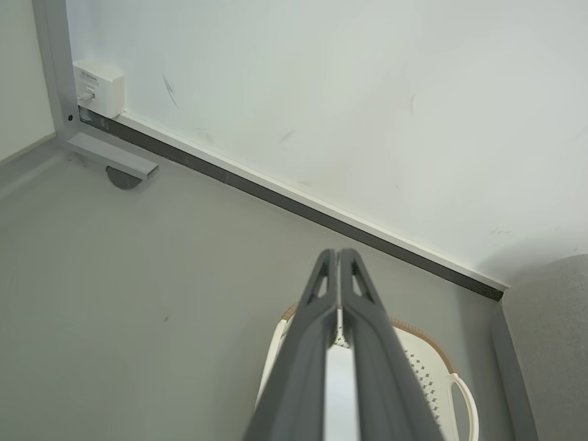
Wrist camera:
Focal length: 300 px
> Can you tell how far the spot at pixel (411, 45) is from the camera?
0.508 m
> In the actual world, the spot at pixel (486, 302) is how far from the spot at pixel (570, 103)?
0.558 m
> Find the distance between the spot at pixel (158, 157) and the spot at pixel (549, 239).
0.988 m
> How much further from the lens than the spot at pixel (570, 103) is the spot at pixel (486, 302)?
0.313 m
